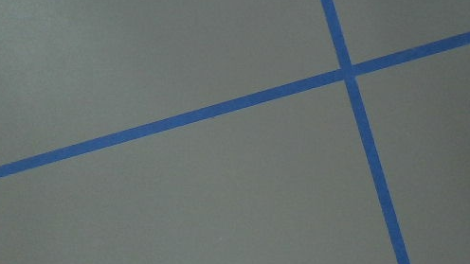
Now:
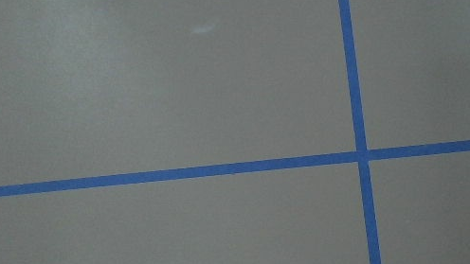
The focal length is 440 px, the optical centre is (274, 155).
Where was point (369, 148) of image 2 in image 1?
[353, 62]
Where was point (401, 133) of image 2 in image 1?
[385, 40]
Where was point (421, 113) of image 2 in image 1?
[403, 13]
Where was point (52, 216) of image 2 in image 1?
[27, 199]
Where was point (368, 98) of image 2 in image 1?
[343, 8]
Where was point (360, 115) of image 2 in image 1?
[338, 28]
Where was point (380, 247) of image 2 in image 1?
[382, 166]
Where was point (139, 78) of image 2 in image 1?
[87, 30]
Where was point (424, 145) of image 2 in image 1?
[413, 48]
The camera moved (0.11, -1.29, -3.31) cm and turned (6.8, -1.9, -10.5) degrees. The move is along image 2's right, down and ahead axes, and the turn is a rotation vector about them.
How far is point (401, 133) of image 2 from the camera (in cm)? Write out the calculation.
Same point in image 1: (385, 40)
Lens distortion: small
With the camera's turn undone = (385, 40) rotated by (-6.8, 1.9, 10.5) degrees = (412, 116)
Disparity in y = 116 − 133 = -17 px
Pixels from centre = 116 − 155 = -39 px
Depth = (focal length × move down − pixels from centre × move ahead) ÷ disparity = (440 × (-1.29) − (-39) × (-3.31)) ÷ (-17) = (-567.6 − 129.09) ÷ (-17) = -696.69 ÷ (-17) = 41.0 cm
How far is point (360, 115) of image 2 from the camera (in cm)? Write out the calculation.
Same point in image 1: (338, 28)
Lens distortion: small
With the camera's turn undone = (338, 28) rotated by (-6.8, 1.9, 10.5) degrees = (368, 97)
Disparity in y = 97 − 115 = -18 px
Pixels from centre = 97 − 155 = -58 px
Depth = (focal length × move down − pixels from centre × move ahead) ÷ disparity = (440 × (-1.29) − (-58) × (-3.31)) ÷ (-18) = (-567.6 − 191.98) ÷ (-18) = -759.58 ÷ (-18) = 42.2 cm
